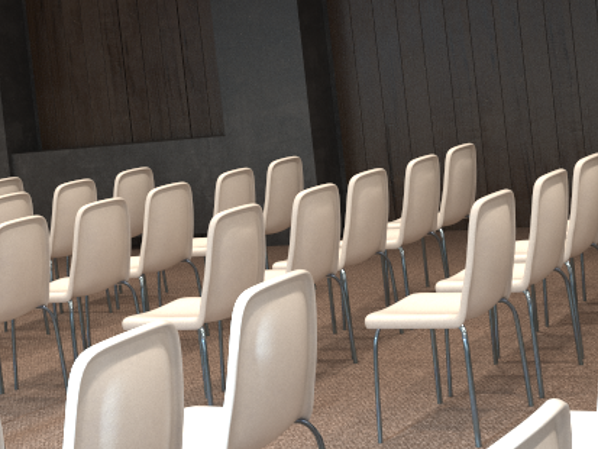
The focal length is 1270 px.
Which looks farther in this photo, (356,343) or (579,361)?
(356,343)

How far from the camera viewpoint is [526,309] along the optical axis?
6972 mm

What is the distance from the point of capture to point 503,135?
1000 centimetres

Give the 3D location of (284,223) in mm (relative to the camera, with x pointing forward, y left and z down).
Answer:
(8164, 85, -11)

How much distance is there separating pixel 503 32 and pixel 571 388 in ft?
16.7

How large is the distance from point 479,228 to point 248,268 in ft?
3.89

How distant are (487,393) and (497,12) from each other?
5.09 m

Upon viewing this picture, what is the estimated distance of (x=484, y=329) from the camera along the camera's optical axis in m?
6.62

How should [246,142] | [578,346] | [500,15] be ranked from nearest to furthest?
[578,346]
[500,15]
[246,142]

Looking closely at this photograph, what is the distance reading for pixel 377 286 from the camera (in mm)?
8287

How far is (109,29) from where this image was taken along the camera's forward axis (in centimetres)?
1182

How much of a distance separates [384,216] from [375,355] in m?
1.83

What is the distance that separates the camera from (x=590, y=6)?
945cm

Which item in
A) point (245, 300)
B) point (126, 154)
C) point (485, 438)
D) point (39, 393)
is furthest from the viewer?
point (126, 154)

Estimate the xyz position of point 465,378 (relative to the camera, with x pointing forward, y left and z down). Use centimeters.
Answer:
(569, -74, 68)

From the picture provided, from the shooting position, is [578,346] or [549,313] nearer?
[578,346]

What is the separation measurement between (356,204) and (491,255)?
167 centimetres

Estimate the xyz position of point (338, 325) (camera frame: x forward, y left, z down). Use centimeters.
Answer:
(722, -23, 55)

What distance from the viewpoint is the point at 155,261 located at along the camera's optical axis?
7043mm

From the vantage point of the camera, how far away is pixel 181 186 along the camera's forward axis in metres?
7.14

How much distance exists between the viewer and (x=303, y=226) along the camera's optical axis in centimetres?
583

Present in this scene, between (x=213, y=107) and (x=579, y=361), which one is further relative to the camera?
(x=213, y=107)

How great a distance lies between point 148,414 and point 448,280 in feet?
8.76
